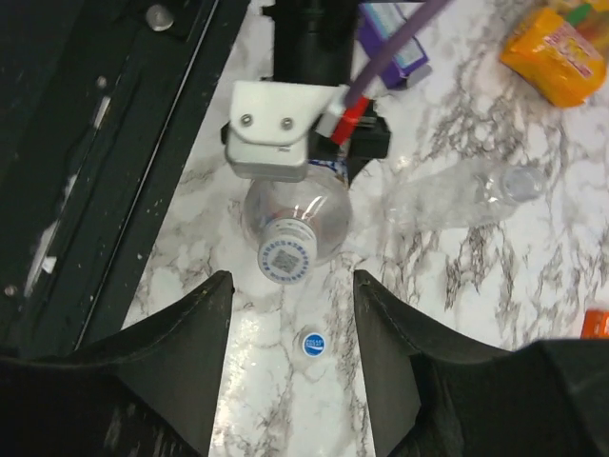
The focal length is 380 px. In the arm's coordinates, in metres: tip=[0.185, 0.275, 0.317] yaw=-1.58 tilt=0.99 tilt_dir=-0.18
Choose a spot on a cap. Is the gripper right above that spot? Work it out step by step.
Cap: at (288, 247)
Where the gripper would land: (271, 277)
Gap right in the picture: about 0.008 m
Gap up in the picture: about 0.015 m
Picture right, in the arm's axes = (cos(yaw), sin(yaw)) = (cos(-1.58), sin(-1.58)) = (-0.009, -1.000)
Picture up, in the arm's axes = (-sin(yaw), cos(yaw)) = (1.000, -0.009)
Move = gap right * picture right + gap up * picture up = 0.008 * (-0.009, -1.000) + 0.015 * (1.000, -0.009) = (0.015, -0.008) m
New position = tip + move = (0.185, 0.275) + (0.015, -0.008) = (0.200, 0.267) m
Length of the move = sqrt(0.015^2 + (-0.008)^2) = 0.017 m
Lined up (within 0.02 m)? 0.017 < 0.02, so yes
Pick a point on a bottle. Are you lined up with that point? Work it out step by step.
Bottle: at (477, 192)
Where the gripper would land: (271, 277)
Gap right in the picture: about 0.194 m
Gap up in the picture: about 0.068 m
Picture right, in the arm's axes = (cos(yaw), sin(yaw)) = (cos(-1.58), sin(-1.58)) = (-0.009, -1.000)
Picture up, in the arm's axes = (-sin(yaw), cos(yaw)) = (1.000, -0.009)
Move = gap right * picture right + gap up * picture up = 0.194 * (-0.009, -1.000) + 0.068 * (1.000, -0.009) = (0.066, -0.195) m
New position = tip + move = (0.185, 0.275) + (0.066, -0.195) = (0.251, 0.080) m
Length of the move = sqrt(0.066^2 + (-0.195)^2) = 0.206 m
Lined up (within 0.02 m)? 0.206 >= 0.02, so no
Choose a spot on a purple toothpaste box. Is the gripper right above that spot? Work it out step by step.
Purple toothpaste box: at (382, 18)
Where the gripper would land: (271, 277)
Gap right in the picture: about 0.171 m
Gap up in the picture: about 0.312 m
Picture right, in the arm's axes = (cos(yaw), sin(yaw)) = (cos(-1.58), sin(-1.58)) = (-0.009, -1.000)
Picture up, in the arm's axes = (-sin(yaw), cos(yaw)) = (1.000, -0.009)
Move = gap right * picture right + gap up * picture up = 0.171 * (-0.009, -1.000) + 0.312 * (1.000, -0.009) = (0.310, -0.174) m
New position = tip + move = (0.185, 0.275) + (0.310, -0.174) = (0.495, 0.101) m
Length of the move = sqrt(0.310^2 + (-0.174)^2) = 0.355 m
Lined up (within 0.02 m)? 0.355 >= 0.02, so no
